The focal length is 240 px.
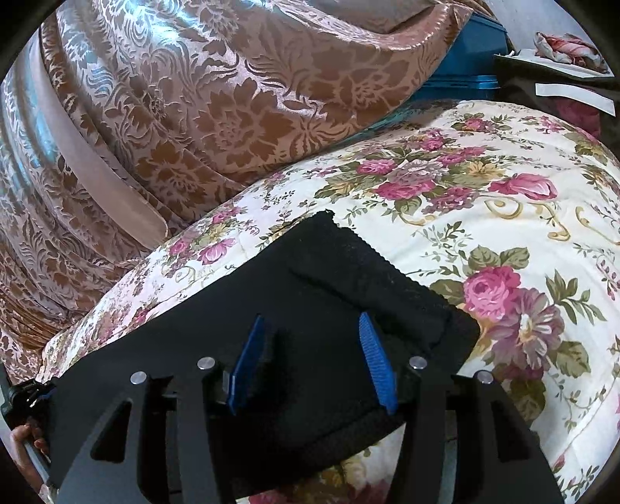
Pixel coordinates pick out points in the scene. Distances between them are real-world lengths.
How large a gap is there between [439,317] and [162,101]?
0.563m

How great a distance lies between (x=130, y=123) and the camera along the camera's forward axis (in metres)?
0.318

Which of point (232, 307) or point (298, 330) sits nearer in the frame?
point (298, 330)

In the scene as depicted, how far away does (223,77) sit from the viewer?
11.76 inches

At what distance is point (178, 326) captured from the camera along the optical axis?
0.163 metres

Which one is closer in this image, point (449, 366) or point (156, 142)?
point (449, 366)

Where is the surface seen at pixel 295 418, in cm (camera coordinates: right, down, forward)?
(-0.7, 7.5, 9.4)

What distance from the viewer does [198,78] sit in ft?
0.965

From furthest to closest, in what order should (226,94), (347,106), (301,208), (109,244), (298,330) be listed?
1. (109,244)
2. (347,106)
3. (226,94)
4. (301,208)
5. (298,330)

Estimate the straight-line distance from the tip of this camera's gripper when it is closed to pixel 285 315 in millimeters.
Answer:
20

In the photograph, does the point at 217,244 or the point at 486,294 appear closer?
the point at 486,294

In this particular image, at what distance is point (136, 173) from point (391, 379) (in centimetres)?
56.5

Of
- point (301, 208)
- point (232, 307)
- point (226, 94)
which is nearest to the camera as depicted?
point (232, 307)

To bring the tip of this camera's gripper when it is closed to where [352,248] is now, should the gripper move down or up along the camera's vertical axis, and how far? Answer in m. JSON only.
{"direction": "up", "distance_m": 0.044}

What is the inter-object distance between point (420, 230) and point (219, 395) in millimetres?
168

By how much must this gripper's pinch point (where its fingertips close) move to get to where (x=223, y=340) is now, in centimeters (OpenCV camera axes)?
(-5.8, 1.6, 1.3)

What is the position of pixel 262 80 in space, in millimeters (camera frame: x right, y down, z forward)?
(-83, -316, 325)

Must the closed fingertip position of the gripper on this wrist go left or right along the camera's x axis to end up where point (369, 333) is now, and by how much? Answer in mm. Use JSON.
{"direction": "right", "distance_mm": 26}

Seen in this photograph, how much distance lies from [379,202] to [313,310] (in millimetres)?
144

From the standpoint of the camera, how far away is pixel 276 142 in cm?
41.5

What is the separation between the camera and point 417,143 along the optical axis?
1.015 ft

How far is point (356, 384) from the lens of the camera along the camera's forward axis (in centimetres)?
9.9

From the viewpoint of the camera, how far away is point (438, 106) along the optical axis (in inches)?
14.05

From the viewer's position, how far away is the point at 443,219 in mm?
159

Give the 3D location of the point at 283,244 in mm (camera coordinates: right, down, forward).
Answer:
(-20, -11, 181)

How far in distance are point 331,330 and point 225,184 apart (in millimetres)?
484

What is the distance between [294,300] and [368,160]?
10.21 inches
